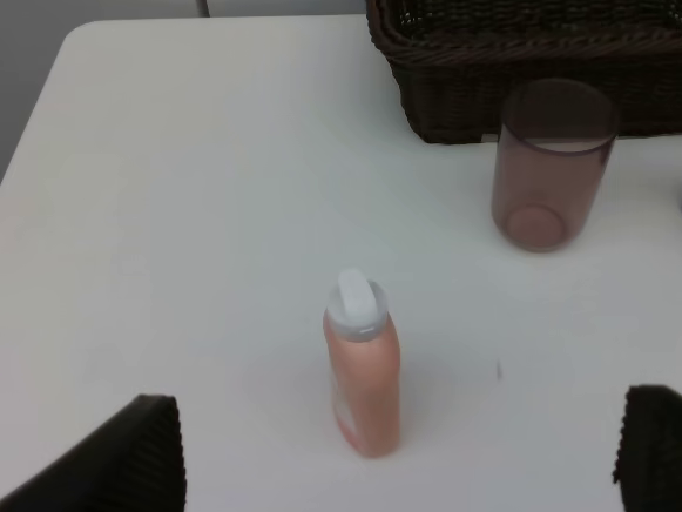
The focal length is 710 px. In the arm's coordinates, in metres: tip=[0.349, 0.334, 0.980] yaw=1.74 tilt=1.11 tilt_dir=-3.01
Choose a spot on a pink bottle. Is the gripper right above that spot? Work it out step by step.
Pink bottle: at (358, 328)
Going straight down, the gripper lands: below the image
Gap right in the image ≈ -0.004 m
Gap up in the image ≈ 0.114 m
Image right, in the arm's axes = (cos(yaw), sin(yaw)) = (cos(1.74), sin(1.74)) = (-0.168, 0.986)
Image up, in the arm's axes = (-sin(yaw), cos(yaw)) = (-0.986, -0.168)
Move = gap right × image right + gap up × image up = -0.004 × (-0.168, 0.986) + 0.114 × (-0.986, -0.168) = (-0.112, -0.023) m
New position = tip + move = (0.349, 0.334) + (-0.112, -0.023) = (0.237, 0.311) m
Distance to move = √((-0.112)² + (-0.023)²) = 0.114 m
Lined up (within 0.02 m)? 0.114 ≥ 0.02, so no
